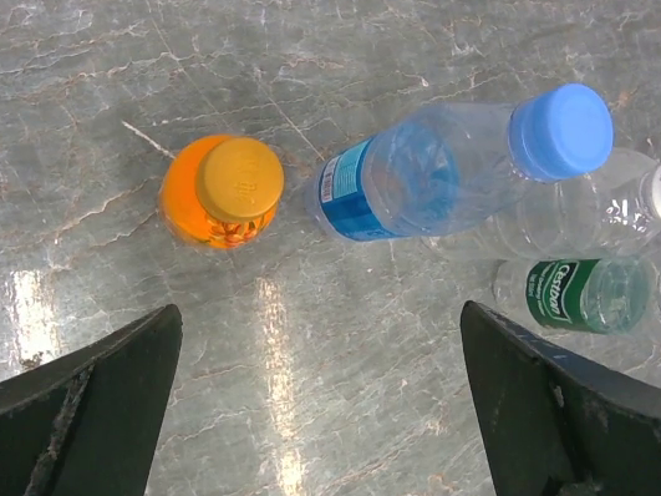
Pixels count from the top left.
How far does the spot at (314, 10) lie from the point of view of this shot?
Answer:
About 0.372 m.
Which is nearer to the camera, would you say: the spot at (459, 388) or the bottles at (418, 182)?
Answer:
The bottles at (418, 182).
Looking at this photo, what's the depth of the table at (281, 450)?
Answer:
About 0.353 m.
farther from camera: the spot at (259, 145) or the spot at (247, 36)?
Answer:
The spot at (247, 36).
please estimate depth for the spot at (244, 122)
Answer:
About 0.349 m.
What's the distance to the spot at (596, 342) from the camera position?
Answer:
About 0.483 m.
